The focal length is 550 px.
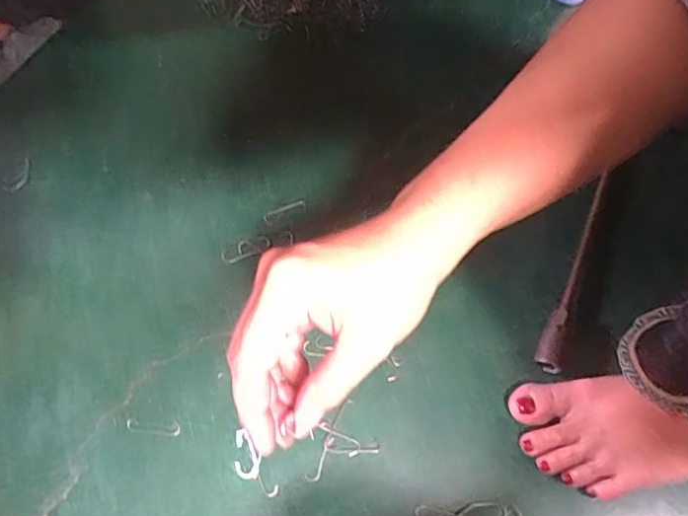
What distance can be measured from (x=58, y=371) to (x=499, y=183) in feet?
1.24

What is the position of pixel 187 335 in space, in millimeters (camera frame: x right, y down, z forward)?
(-133, 66, 457)

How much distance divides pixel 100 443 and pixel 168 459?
0.183ft

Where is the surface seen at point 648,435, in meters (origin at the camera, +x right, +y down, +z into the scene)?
(0.228, 0.133, 0.423)

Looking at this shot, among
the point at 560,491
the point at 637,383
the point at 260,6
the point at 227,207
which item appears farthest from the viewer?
the point at 260,6

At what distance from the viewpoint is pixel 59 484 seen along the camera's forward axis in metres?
0.41

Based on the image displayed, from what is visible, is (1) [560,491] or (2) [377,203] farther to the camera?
(2) [377,203]

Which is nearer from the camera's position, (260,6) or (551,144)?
(551,144)

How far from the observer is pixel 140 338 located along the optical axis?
453 millimetres

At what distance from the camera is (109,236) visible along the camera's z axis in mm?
484

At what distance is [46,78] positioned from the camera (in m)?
0.54

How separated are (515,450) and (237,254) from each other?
283 millimetres

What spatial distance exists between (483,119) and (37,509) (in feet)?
1.38

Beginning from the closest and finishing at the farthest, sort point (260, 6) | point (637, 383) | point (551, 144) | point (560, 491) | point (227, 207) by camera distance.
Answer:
point (551, 144)
point (637, 383)
point (560, 491)
point (227, 207)
point (260, 6)

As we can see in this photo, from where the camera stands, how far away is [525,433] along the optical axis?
17.45 inches

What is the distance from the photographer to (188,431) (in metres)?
0.43

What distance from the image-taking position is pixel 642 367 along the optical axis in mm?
373

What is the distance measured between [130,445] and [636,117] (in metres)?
0.41

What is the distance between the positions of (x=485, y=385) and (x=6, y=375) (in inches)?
15.44

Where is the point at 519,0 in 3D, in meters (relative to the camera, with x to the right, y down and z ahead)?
(0.193, -0.285, 0.617)

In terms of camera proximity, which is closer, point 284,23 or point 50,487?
point 50,487

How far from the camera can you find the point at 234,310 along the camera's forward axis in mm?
463

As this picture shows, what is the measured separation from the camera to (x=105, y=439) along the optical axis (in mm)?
424
